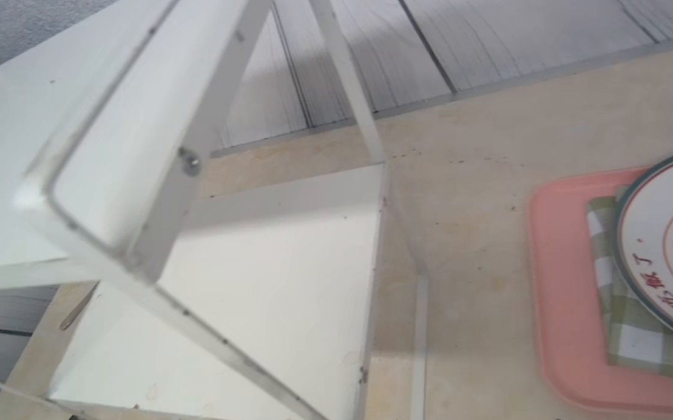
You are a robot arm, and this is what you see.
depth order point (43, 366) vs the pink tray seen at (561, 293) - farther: point (43, 366)
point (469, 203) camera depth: 467 mm
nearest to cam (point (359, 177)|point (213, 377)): point (213, 377)
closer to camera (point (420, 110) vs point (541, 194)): point (541, 194)
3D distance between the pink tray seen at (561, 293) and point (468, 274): 82 mm
